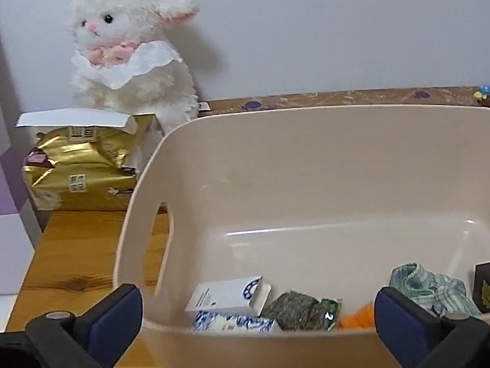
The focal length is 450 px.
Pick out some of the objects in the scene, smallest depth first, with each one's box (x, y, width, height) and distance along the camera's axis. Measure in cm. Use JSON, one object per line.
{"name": "green striped cloth", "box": [389, 263, 91, 54], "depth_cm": 29.4}
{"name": "white small box", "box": [186, 276, 85, 40], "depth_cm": 33.9}
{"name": "gold tissue pack", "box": [19, 109, 144, 102], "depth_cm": 43.3}

